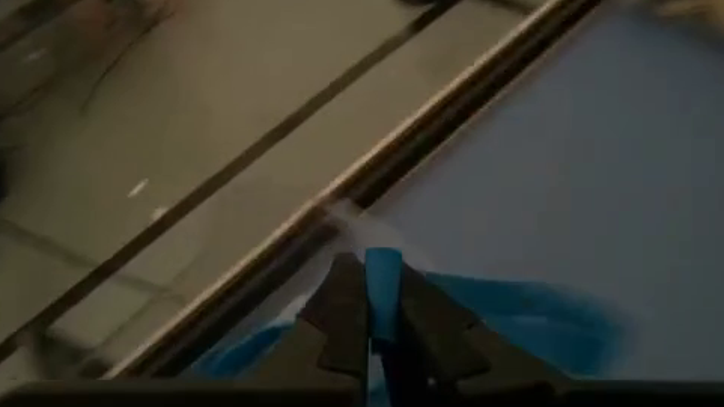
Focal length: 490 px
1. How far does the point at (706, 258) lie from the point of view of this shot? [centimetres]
It's roughly 28.9 centimetres from the lens.
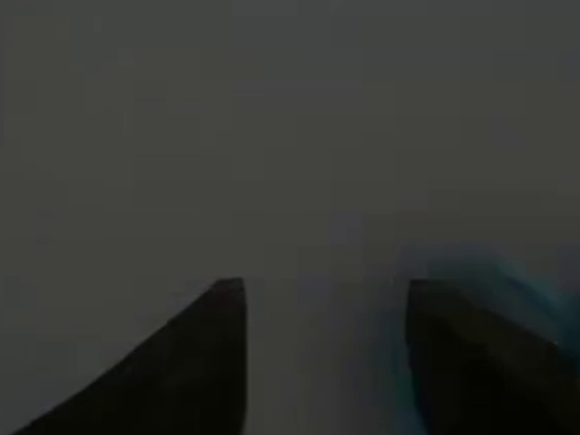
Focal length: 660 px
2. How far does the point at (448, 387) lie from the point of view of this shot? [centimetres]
It's roughly 9.0 centimetres from the lens.
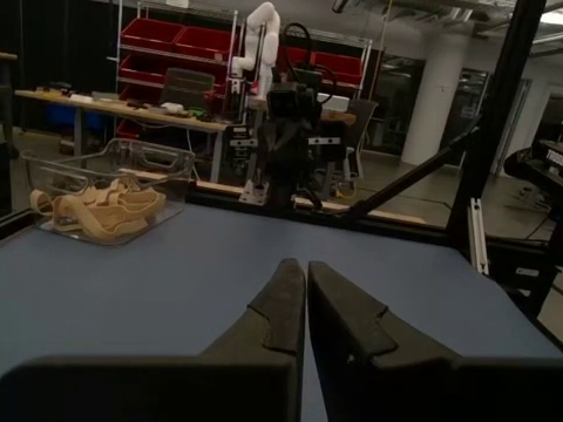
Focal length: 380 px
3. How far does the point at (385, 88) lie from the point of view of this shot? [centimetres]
It's roughly 469.3 centimetres from the lens.
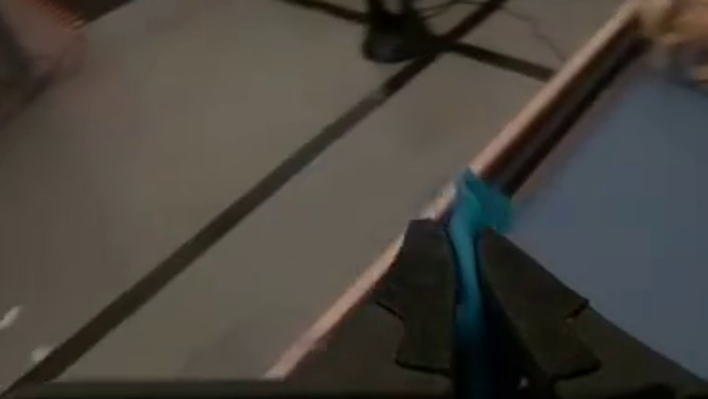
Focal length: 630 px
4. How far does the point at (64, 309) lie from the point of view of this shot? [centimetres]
It's roughly 161.1 centimetres from the lens.
